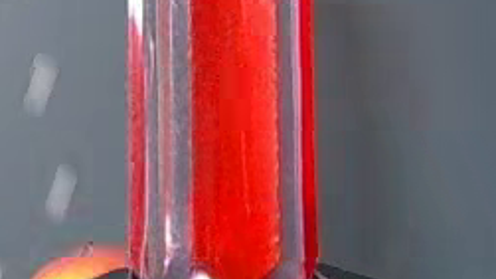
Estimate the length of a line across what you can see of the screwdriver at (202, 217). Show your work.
Actual size ≈ 2.2 cm
Opposite edges: (130, 218), (314, 216)
Apparent size = sqrt((314 - 130)^2 + (218 - 216)^2) = 184 px
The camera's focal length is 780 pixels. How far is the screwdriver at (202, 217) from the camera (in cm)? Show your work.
Depth = focal length * actual size / apparent size = 780 * 2.2 / 184 = 9.3 cm
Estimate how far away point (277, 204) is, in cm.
9.0
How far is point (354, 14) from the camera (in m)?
0.133
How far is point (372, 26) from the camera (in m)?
0.133
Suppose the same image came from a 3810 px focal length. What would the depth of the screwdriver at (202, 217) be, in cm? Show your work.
Depth = focal length * actual size / apparent size = 3810 * 2.2 / 184 = 45.6 cm
